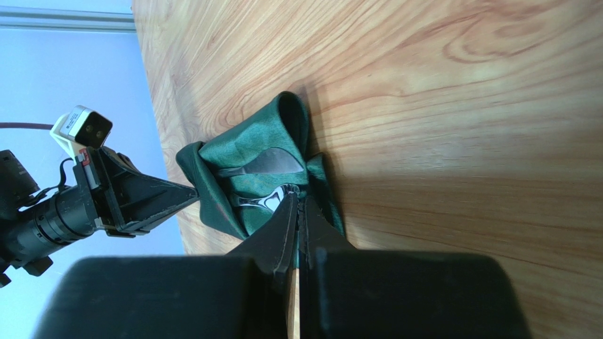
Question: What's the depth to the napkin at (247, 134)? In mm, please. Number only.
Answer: 180

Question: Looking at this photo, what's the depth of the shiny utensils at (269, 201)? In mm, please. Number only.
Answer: 199

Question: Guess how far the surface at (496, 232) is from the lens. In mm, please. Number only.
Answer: 87

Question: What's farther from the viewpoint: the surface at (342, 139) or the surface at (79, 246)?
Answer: surface at (79, 246)

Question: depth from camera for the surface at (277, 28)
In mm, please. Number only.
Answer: 167

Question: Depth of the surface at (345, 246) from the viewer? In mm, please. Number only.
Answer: 85

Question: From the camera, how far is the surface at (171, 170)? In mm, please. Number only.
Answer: 609

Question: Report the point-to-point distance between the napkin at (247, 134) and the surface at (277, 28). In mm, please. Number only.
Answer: 62

